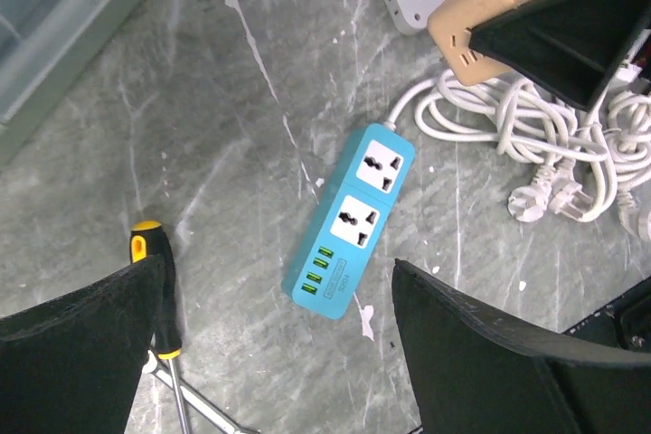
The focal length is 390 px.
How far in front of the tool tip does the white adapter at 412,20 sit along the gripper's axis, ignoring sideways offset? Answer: 10.5 inches
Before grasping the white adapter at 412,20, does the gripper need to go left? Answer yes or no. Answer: No
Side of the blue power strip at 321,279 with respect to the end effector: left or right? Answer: Right
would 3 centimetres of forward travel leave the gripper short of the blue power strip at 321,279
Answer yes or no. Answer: Yes
